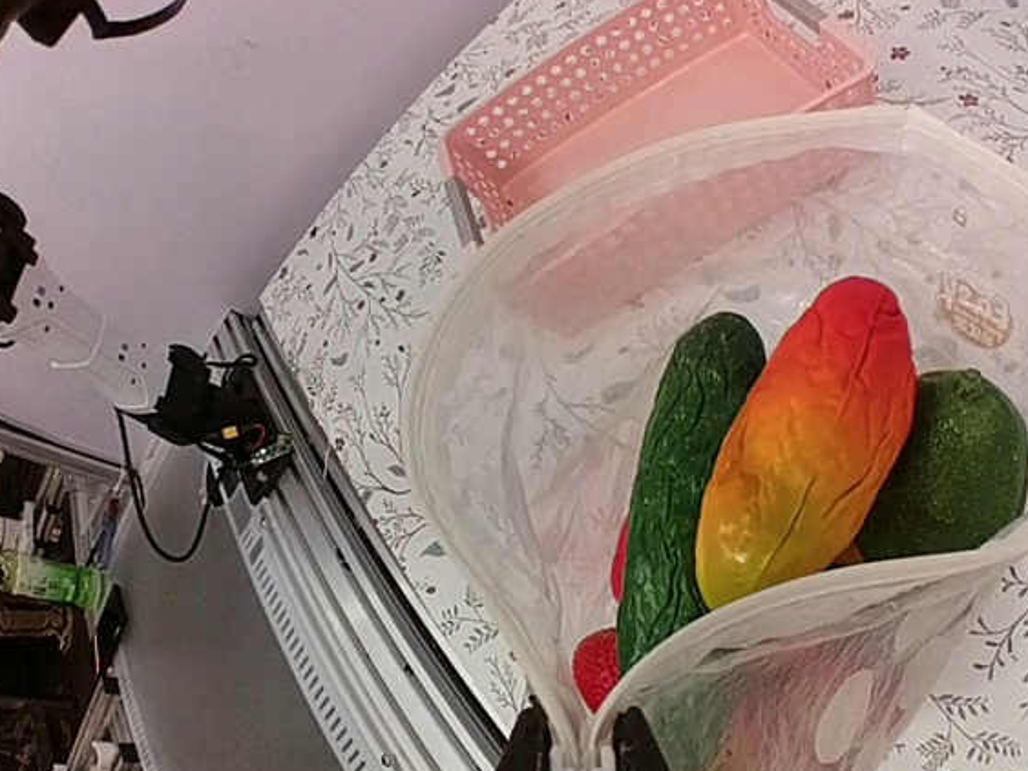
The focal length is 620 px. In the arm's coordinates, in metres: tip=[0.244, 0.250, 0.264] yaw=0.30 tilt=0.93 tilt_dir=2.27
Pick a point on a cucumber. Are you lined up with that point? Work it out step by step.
Cucumber: pixel (720, 357)
Where the gripper would land if it went straight down: (807, 665)
Offset right in the image ~ 0.008 m (as if seen from straight overhead; perspective puts the point's pixel left of the landing spot)
Offset up in the image ~ 0.104 m
Image right, in the arm's axes = (cos(yaw), sin(yaw)) = (cos(0.30), sin(0.30)) = (0.955, 0.296)
Image up, in the arm's axes = (-sin(yaw), cos(yaw)) = (-0.296, 0.955)
Move = offset right * image right + offset up * image up = 0.008 * (0.955, 0.296) + 0.104 * (-0.296, 0.955) = (-0.023, 0.102) m
Target = tip + move = (0.244, 0.250) + (-0.023, 0.102) = (0.221, 0.352) m
Length of the move = sqrt((-0.023)**2 + 0.102**2) = 0.105 m
Lined up (within 0.02 m)? 0.105 >= 0.02, so no
